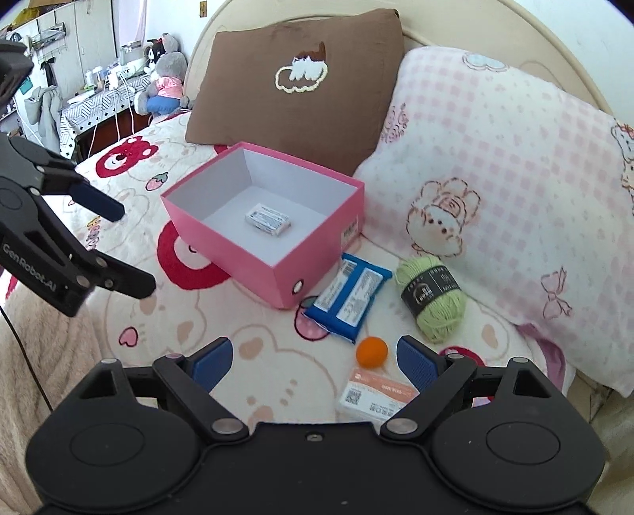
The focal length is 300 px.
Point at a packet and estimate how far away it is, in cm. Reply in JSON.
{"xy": [342, 306], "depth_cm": 39.0}
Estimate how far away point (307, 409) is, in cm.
31.7
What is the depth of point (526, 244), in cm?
33.0
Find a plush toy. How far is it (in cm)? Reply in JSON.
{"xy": [163, 95], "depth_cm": 103.6}
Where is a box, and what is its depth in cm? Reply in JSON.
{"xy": [208, 204], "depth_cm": 52.8}
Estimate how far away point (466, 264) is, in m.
0.39
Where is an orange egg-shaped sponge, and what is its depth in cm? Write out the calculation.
Location: (373, 351)
Opposite edges: (372, 336), (372, 368)
Apparent size = 368 - 336 = 32 px
True size: about 3.8 cm
Depth = focal length * true size / apparent size = 300 * 3.8 / 32 = 35.6 cm
